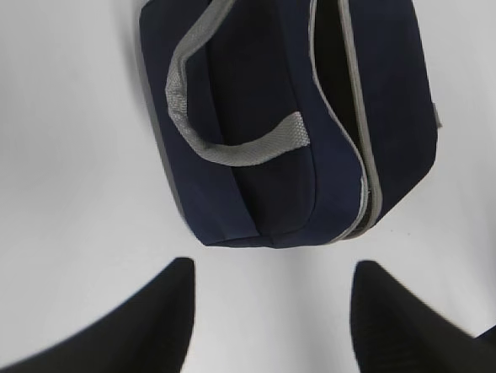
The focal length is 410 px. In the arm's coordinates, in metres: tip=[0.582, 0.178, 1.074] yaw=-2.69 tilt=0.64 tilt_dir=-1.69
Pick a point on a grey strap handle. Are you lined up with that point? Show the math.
Grey strap handle: pixel (221, 146)
Spot straight below the gripper: (151, 265)
Offset right in the picture ≈ 0.025 m
Offset up in the picture ≈ 0.087 m
Picture right, in the arm's axes = (cos(yaw), sin(yaw)) = (cos(-2.69), sin(-2.69)) = (-0.900, -0.436)
Picture up, in the arm's axes = (-sin(yaw), cos(yaw)) = (0.436, -0.900)
Move = offset right × picture right + offset up × picture up = 0.025 × (-0.900, -0.436) + 0.087 × (0.436, -0.900) = (0.015, -0.089) m
New position = tip + move = (0.582, 0.178) + (0.015, -0.089) = (0.597, 0.089) m
Length of the move = √(0.015² + (-0.089)²) = 0.090 m
Lined up (within 0.02 m)? 0.090 ≥ 0.02, so no
